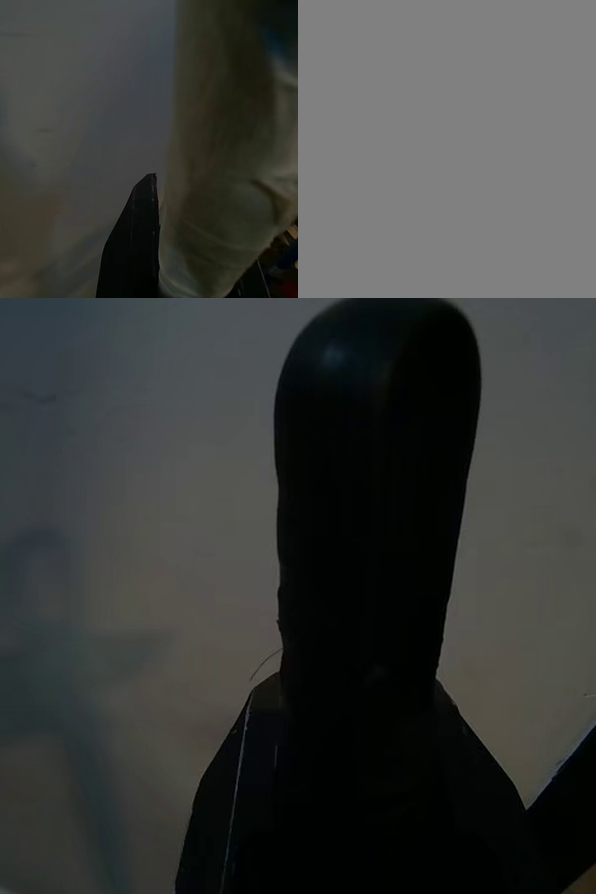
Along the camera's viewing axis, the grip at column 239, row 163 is 50 mm out.
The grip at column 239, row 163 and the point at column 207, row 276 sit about 24 mm from each other.
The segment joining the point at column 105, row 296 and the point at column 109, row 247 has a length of 12 mm.
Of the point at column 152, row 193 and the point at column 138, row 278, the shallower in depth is the point at column 138, row 278.
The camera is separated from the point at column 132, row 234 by 73 mm.
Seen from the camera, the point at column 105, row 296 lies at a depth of 63 mm.
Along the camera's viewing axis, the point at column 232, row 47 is 46 mm out.
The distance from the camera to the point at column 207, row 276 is 58 mm.
